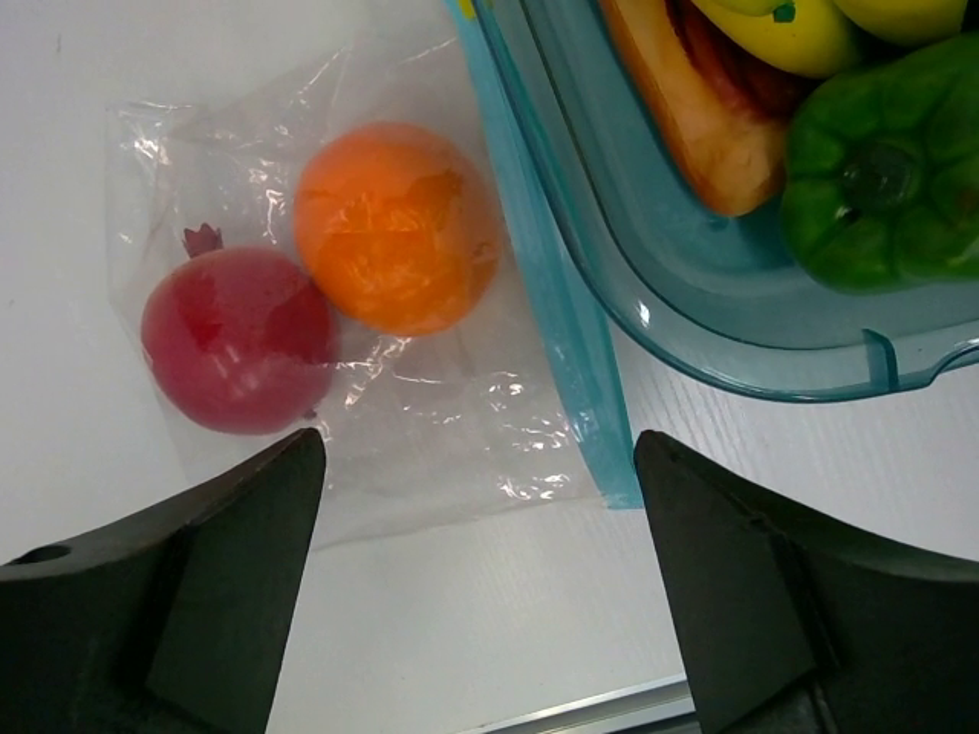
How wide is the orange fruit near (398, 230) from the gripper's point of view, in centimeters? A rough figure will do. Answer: About 7 centimeters, judging by the image.
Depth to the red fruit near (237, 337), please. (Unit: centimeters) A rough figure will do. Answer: 21 centimeters from the camera.
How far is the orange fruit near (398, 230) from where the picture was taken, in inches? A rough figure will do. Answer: Around 8 inches.
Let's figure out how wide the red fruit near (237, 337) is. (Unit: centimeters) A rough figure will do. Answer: 7 centimeters, roughly.
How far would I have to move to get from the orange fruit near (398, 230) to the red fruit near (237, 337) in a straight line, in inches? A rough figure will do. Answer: Close to 3 inches.
